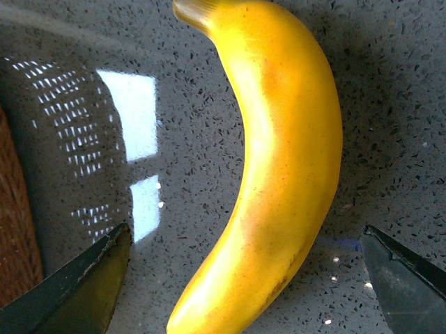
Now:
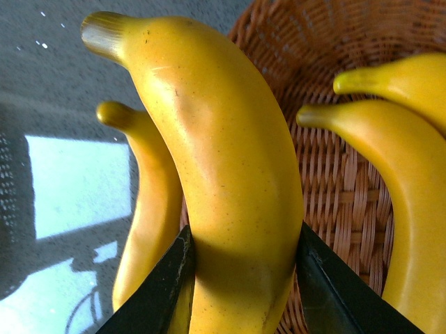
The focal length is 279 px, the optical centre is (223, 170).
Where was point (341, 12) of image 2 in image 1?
out of view
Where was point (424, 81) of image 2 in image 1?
out of view
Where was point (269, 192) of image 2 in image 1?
moved
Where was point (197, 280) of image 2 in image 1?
moved
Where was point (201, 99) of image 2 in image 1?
moved
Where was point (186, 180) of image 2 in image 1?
moved
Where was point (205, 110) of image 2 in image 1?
moved
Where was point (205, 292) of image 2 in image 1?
moved
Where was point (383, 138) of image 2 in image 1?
out of view
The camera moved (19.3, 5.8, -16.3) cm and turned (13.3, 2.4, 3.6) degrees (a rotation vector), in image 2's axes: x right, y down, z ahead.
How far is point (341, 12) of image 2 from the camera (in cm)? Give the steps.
Same point in image 1: out of view, so can't triangulate
Depth ~ 18.0 cm
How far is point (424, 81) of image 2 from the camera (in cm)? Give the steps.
Same point in image 1: out of view, so can't triangulate
Depth ~ 15.7 cm
